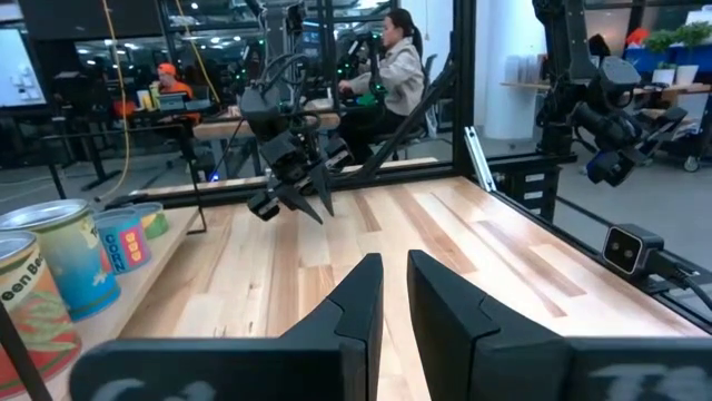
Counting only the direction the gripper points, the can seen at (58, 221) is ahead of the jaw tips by 185 mm.
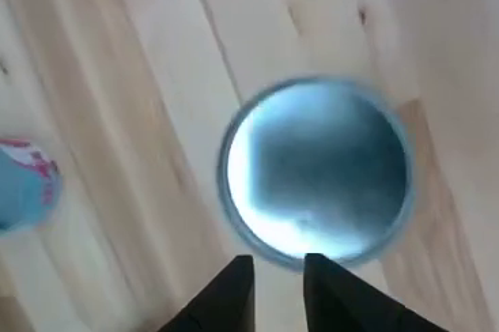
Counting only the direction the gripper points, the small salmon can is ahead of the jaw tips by 174 mm.
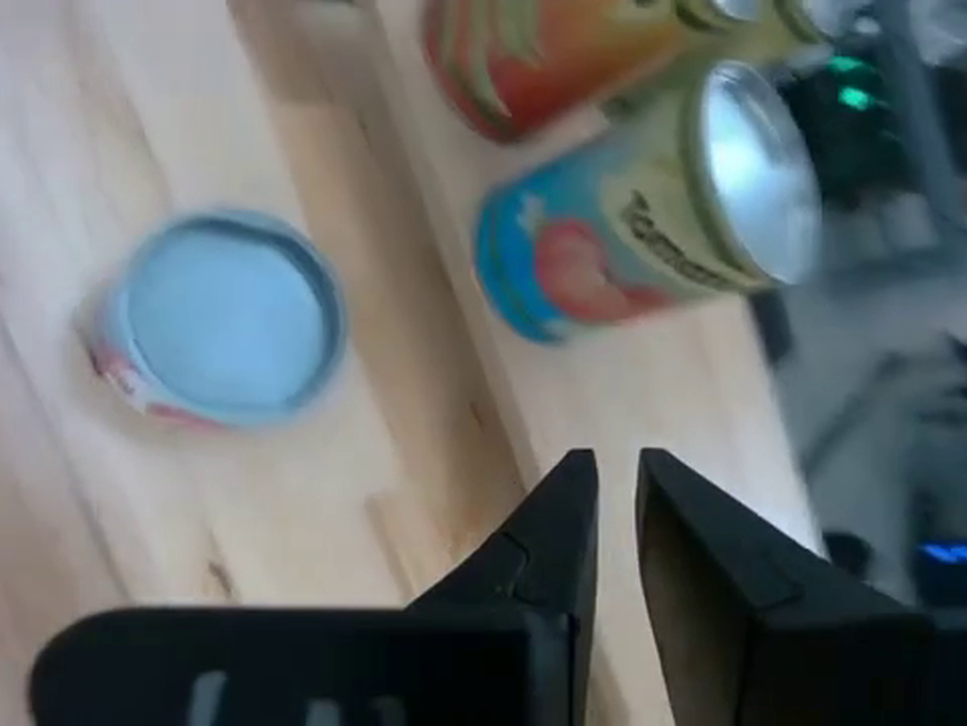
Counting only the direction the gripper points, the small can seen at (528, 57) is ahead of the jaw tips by 141 mm.
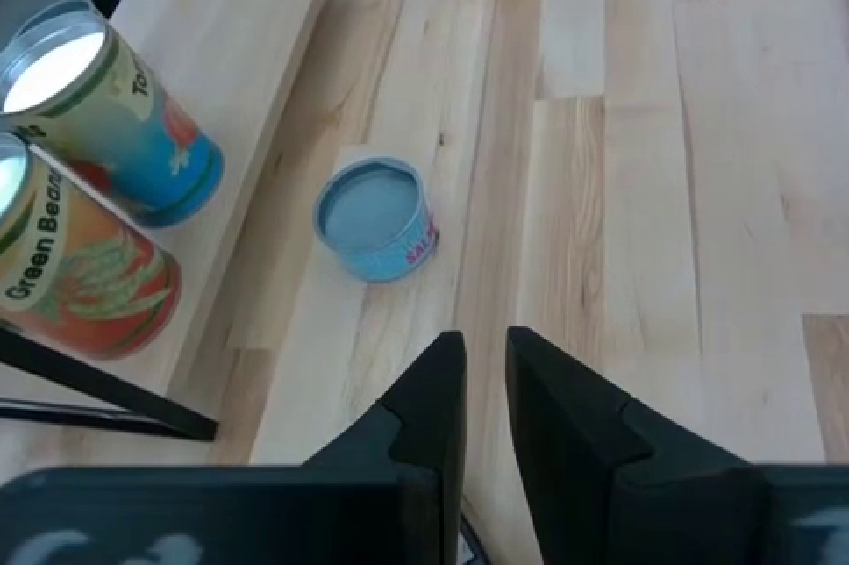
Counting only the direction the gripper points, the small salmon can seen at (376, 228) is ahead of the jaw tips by 210 mm.
